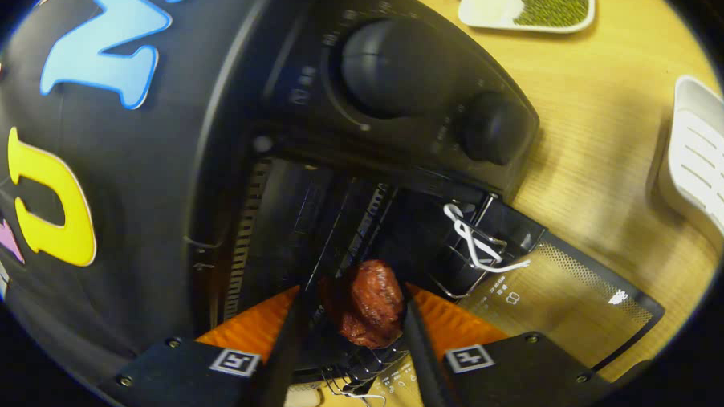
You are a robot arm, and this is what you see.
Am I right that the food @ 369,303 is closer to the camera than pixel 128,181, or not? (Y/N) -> Y
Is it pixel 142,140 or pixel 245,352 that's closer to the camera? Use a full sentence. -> Between pixel 245,352 and pixel 142,140, the nearer to the camera turns out to be pixel 245,352.
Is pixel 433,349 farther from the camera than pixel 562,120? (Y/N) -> N
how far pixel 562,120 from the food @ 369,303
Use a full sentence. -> The distance from pixel 562,120 to the food @ 369,303 is 18.2cm.
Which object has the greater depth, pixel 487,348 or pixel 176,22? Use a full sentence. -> Of pixel 487,348 and pixel 176,22, the one farther from the camera is pixel 176,22.
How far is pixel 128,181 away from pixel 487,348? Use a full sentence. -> The Euclidean distance from pixel 128,181 to pixel 487,348 measures 44.4cm.
